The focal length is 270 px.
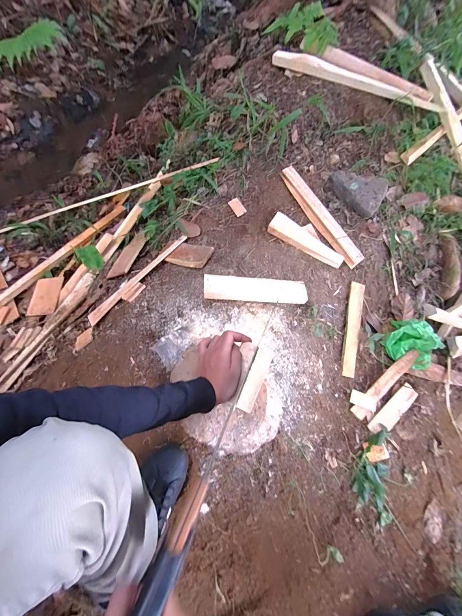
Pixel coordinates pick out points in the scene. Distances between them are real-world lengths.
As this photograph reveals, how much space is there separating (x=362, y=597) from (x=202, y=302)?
32.12 inches

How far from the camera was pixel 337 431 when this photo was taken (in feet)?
2.330

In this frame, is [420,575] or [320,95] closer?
[420,575]

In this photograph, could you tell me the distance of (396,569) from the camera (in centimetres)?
66.1

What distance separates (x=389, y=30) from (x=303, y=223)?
37.26 inches

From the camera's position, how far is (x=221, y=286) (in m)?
0.721

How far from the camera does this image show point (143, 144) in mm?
1427

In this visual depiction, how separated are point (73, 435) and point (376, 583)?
2.782 ft

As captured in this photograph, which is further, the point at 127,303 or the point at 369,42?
the point at 369,42

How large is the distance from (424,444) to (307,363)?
0.417 meters

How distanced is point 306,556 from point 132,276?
2.886 feet

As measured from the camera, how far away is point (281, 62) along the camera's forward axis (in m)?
1.034

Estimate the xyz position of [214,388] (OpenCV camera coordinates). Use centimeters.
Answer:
(-2.8, 13.5, 45.0)

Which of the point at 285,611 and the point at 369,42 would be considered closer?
the point at 285,611

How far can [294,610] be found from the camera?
0.577 meters

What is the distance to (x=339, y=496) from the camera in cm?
66.3

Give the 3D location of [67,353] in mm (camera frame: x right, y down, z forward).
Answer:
(-495, 137, 811)

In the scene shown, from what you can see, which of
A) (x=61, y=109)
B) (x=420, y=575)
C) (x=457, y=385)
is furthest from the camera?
(x=61, y=109)

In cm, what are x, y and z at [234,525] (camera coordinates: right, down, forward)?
(0.9, 49.1, 60.3)

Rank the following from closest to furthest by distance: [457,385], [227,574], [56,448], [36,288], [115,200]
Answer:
[56,448]
[227,574]
[457,385]
[36,288]
[115,200]

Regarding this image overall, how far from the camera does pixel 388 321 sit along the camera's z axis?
904 millimetres

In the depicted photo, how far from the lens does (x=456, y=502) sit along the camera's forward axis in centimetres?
73.5

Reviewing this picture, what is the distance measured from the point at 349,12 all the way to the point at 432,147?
2.629 ft
